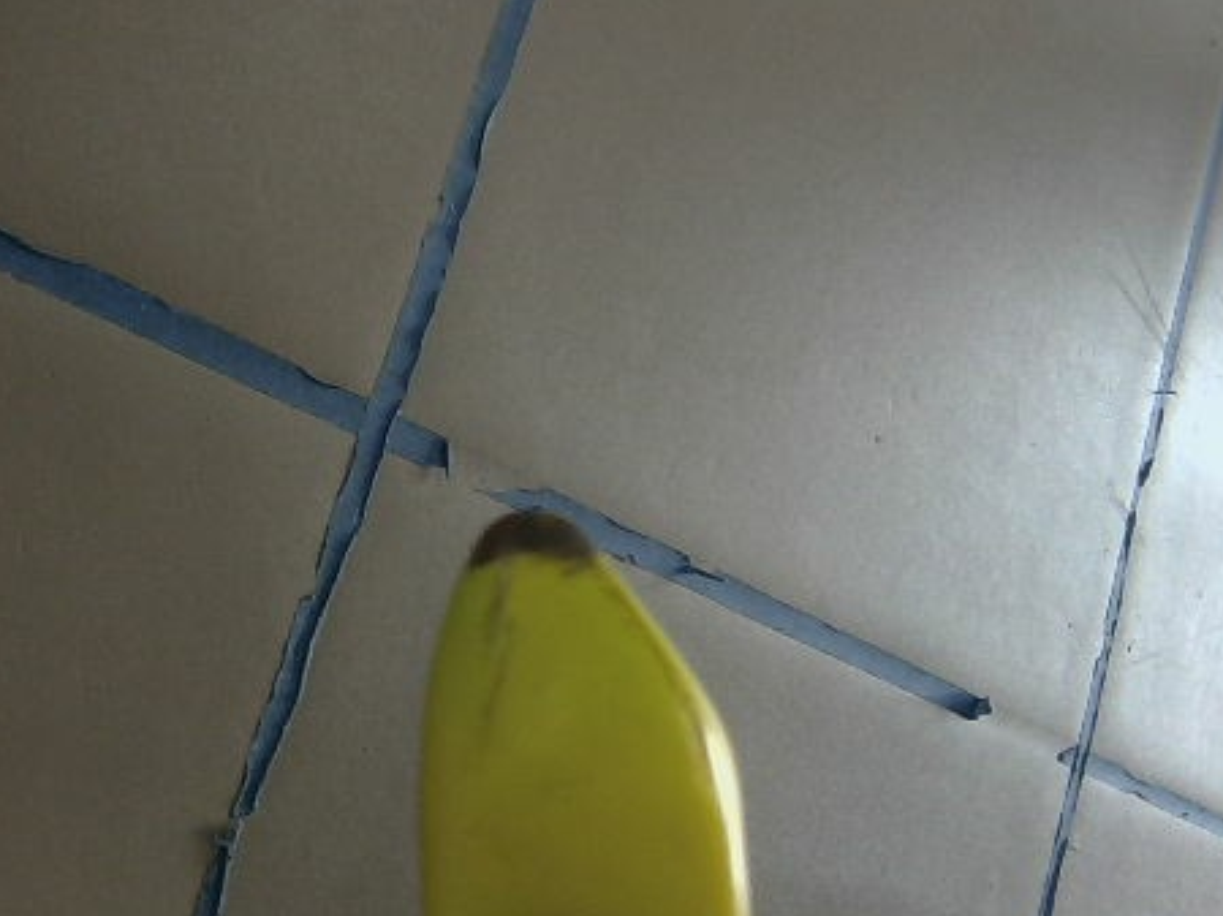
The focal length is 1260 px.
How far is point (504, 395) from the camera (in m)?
0.355
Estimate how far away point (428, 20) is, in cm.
33.4
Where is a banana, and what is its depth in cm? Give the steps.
Location: (582, 805)
Edges: (423, 827), (741, 809)
Apparent size = √((741 - 423)² + (827 - 809)²) = 319 px
Actual size ≈ 3.2 cm
Depth = focal length · actual size / apparent size = 1260 · 3.2 / 319 = 12.6 cm
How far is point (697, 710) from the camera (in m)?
0.128
